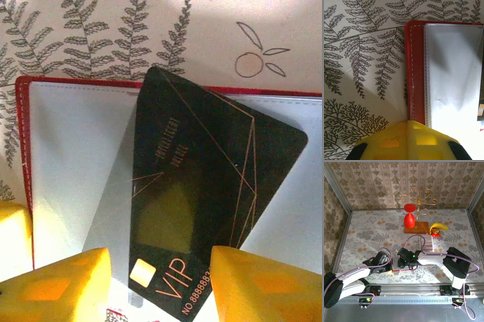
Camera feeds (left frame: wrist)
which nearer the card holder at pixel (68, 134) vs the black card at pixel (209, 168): the black card
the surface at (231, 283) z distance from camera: 70 millimeters
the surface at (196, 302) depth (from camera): 101 millimeters
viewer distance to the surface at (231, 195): 87 millimeters
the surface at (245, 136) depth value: 81 millimeters
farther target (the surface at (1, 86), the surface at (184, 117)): the surface at (1, 86)
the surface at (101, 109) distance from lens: 99 millimeters
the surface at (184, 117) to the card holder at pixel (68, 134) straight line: 50 millimeters
